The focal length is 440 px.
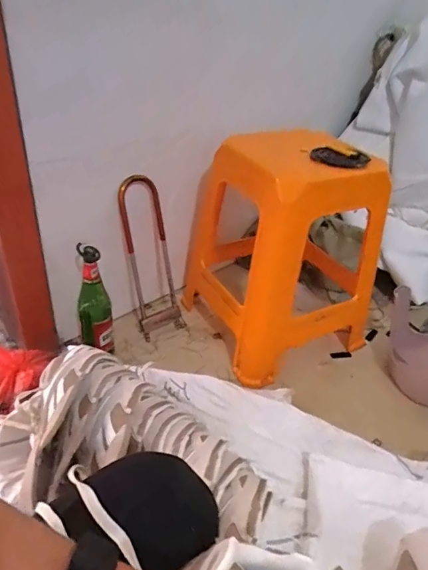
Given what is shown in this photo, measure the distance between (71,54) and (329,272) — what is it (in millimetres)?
858

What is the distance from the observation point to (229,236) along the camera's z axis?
1.175 m

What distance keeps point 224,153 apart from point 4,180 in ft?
1.525

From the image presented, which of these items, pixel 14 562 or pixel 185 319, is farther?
pixel 185 319

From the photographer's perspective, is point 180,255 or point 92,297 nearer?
point 92,297

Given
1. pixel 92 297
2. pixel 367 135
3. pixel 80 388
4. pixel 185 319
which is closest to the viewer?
pixel 80 388

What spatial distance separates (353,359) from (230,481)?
1.976ft

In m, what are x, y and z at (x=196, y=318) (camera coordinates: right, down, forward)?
(-0.046, 0.089, 1.154)

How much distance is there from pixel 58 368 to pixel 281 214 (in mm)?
465

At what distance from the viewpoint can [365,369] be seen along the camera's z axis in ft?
3.425

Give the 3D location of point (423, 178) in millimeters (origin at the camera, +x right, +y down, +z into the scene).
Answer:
(652, -333, 1364)

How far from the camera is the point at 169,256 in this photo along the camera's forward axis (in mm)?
1136

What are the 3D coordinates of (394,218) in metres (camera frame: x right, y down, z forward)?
(0.502, -0.186, 1.217)

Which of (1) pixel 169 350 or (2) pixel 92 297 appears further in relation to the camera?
(1) pixel 169 350

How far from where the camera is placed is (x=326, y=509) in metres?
0.688

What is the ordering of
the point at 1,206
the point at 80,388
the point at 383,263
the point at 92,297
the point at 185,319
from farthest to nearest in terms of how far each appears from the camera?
the point at 383,263 → the point at 185,319 → the point at 1,206 → the point at 92,297 → the point at 80,388

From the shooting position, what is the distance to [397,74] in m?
1.301

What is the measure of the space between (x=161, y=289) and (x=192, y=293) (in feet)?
0.309

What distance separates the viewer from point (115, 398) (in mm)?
619

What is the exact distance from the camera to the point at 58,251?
1046 mm

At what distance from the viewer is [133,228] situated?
1.043 m

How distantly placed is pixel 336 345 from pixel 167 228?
1.664 feet

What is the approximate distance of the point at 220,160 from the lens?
98.5cm
